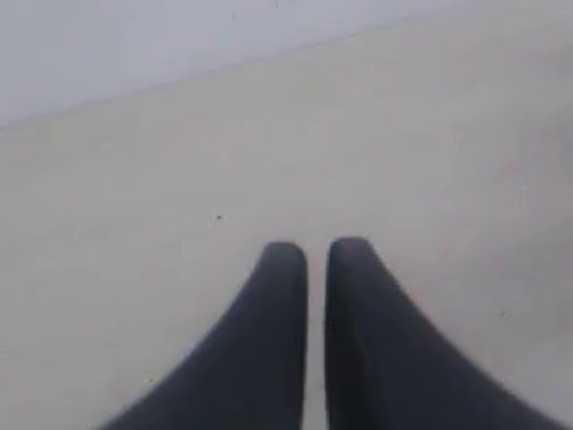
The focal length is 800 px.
Can you tell how far the spot at pixel (x=120, y=339) is from the camera, in mm?
420mm
Can you tell how far the spot at pixel (x=107, y=336) is from the camera, in mm?
425mm
Can you tell how far the spot at pixel (x=218, y=239) is from the camera, in mm?
474mm
Can you tell how far the spot at pixel (x=242, y=339) is from the camera, in mm?
86mm
Can you tell how far the spot at pixel (x=559, y=403) is from the camera, in mm?
334mm
Can you tell how far the spot at pixel (x=203, y=260) is from the camera, in mm?
461mm
How far is the spot at pixel (x=245, y=189) from me, looking through this camera, in mm?
512mm
Give the 3D distance separating the spot at pixel (x=242, y=339) and the spot at pixel (x=203, y=260). Use mm.
377mm
